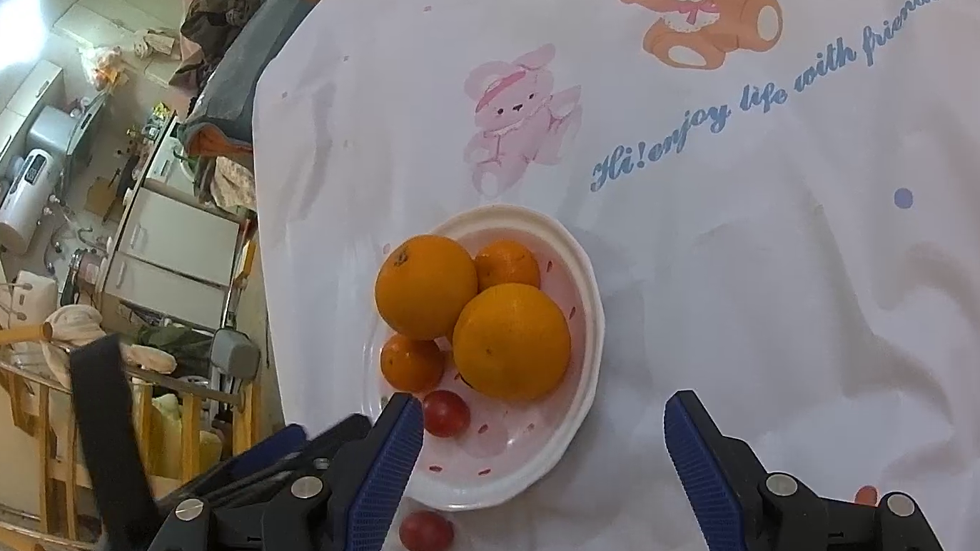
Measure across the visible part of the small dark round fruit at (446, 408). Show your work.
Physical size ≈ 3.0 cm
Endpoints: (446, 390), (446, 437)
Apparent size = 437 - 390 = 47 px
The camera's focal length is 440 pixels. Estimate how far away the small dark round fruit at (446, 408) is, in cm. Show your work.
Distance from the camera = focal length · physical size / apparent size = 440 · 3.0 / 47 = 28.1 cm
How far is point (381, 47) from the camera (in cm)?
49.5
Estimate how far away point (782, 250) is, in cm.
18.9
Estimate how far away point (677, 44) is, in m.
0.26
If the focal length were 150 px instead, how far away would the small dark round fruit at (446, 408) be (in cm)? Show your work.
Distance from the camera = focal length · physical size / apparent size = 150 · 3.0 / 47 = 9.6 cm
